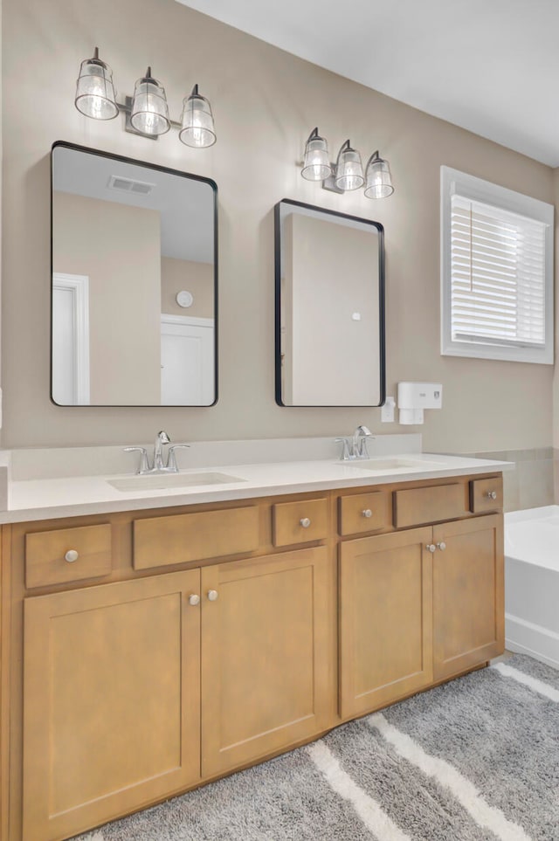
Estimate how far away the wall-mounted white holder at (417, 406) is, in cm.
249.2
